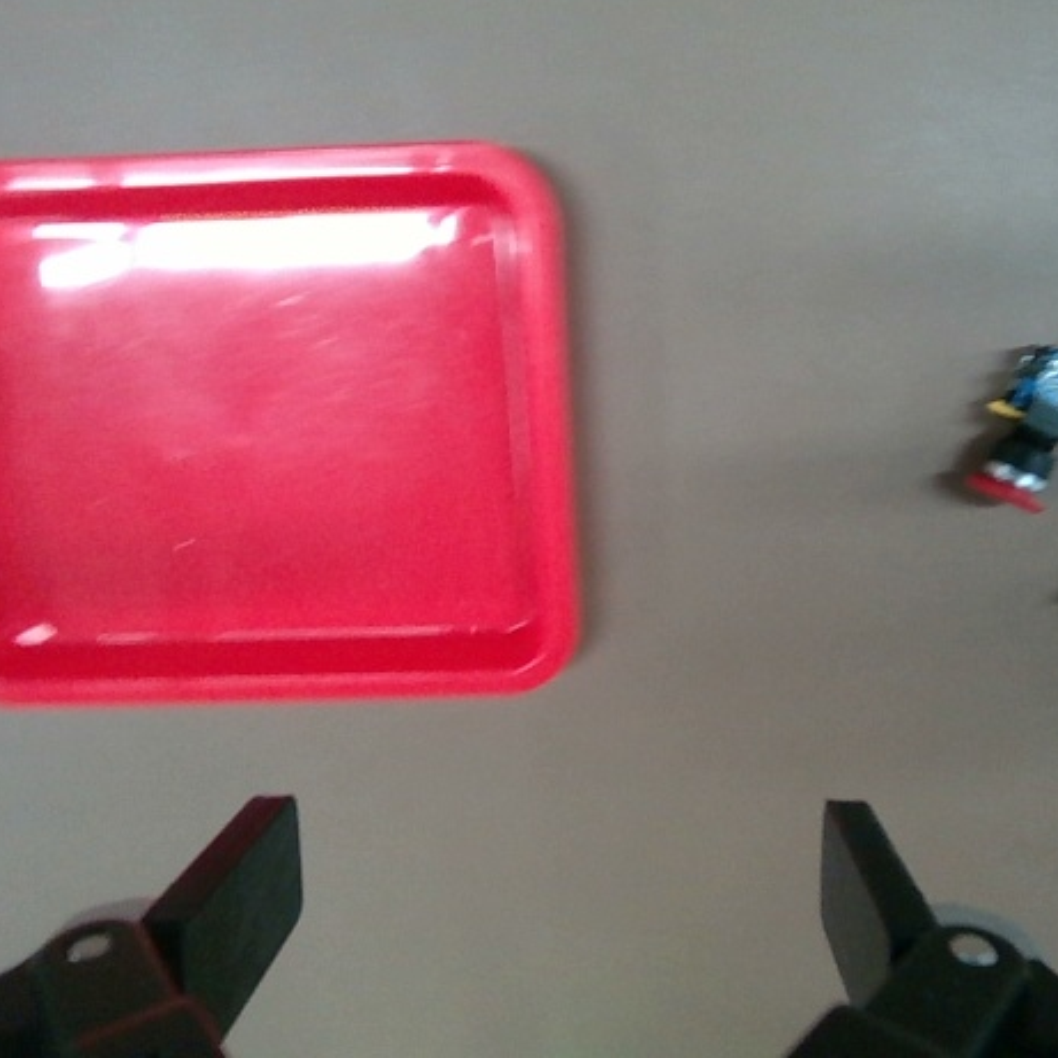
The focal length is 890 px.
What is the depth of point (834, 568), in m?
0.472
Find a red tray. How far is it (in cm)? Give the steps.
Position in the image: (545, 416)
Edge pixels: (213, 153), (234, 702)
Size in pixels = sqrt((234 - 213)^2 + (702 - 153)^2) = 549 px
True size ≈ 26.5 cm
Distance from the camera = focal length * true size / size in pixels = 890 * 26.5 / 549 = 43.0 cm
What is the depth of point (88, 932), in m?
0.108
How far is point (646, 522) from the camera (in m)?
0.462
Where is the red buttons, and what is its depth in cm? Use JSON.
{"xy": [1036, 428], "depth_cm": 42.2}
